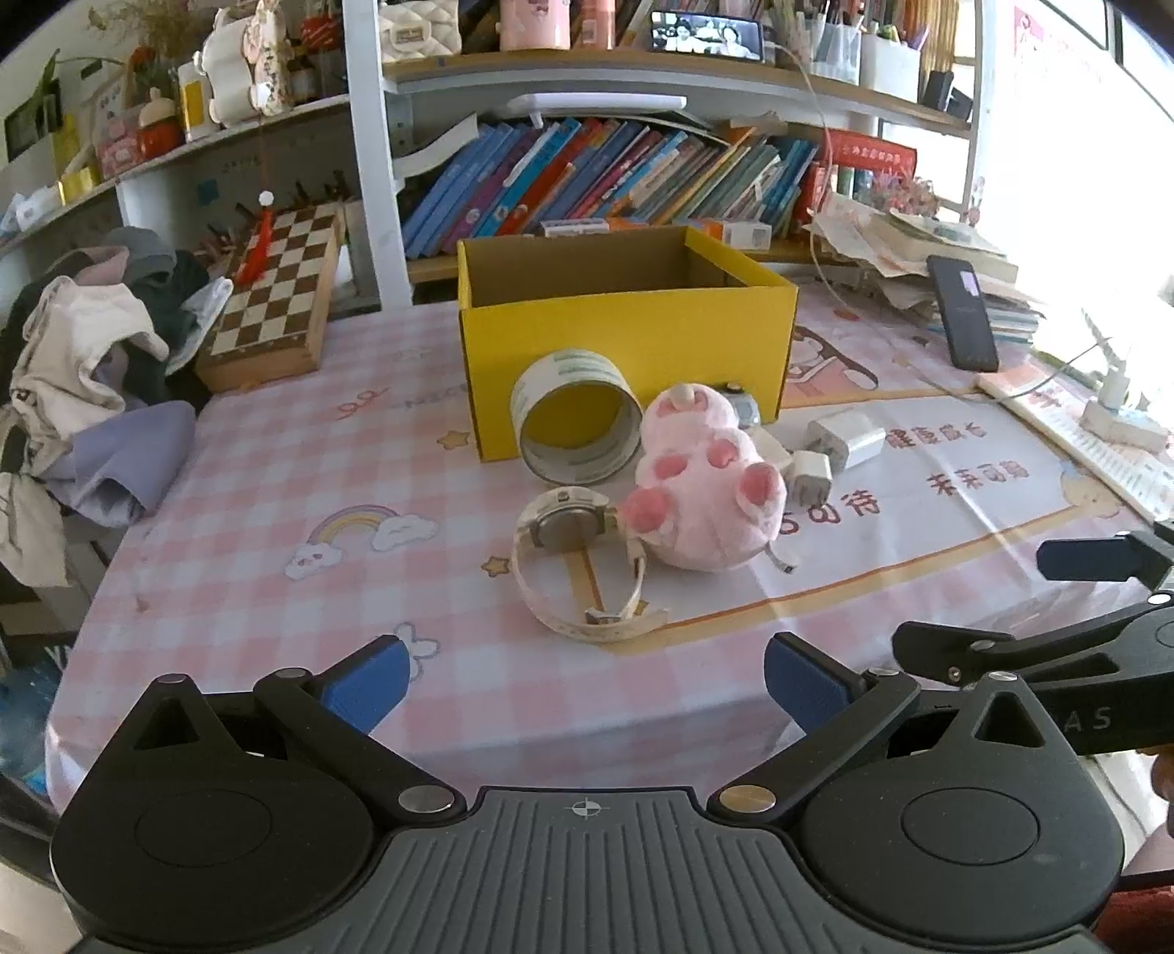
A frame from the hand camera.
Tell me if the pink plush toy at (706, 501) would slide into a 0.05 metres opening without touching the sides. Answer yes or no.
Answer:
No
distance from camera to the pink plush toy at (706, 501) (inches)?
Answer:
Roughly 10.7 inches
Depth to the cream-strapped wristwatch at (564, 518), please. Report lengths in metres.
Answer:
Roughly 0.298 metres
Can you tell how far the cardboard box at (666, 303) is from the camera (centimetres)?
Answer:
Roughly 34.1 centimetres
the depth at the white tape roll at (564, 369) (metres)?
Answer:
Roughly 0.327 metres
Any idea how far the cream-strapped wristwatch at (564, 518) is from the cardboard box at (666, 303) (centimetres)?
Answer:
Roughly 16.0 centimetres
